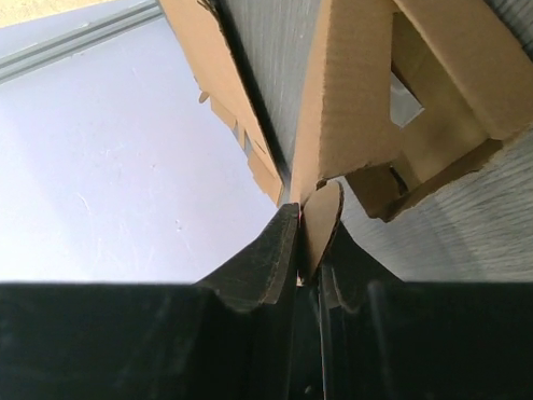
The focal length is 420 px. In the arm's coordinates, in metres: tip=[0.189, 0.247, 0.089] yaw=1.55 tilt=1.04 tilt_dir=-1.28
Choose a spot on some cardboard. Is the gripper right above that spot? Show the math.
Cardboard: at (446, 24)
Where the gripper would land: (455, 131)
Error right in the image: about -0.017 m
Error up in the image: about 0.046 m
Image right, in the arm's axes = (cos(yaw), sin(yaw)) = (cos(1.55), sin(1.55)) = (0.021, 1.000)
Image up, in the arm's axes = (-sin(yaw), cos(yaw)) = (-1.000, 0.021)
Move = error right * image right + error up * image up = -0.017 * (0.021, 1.000) + 0.046 * (-1.000, 0.021) = (-0.046, -0.016) m
New position = tip + move = (0.189, 0.247) + (-0.046, -0.016) = (0.143, 0.231) m
Distance to move = sqrt((-0.046)^2 + (-0.016)^2) = 0.049 m
Lined up (within 0.02 m)? 0.049 >= 0.02, so no
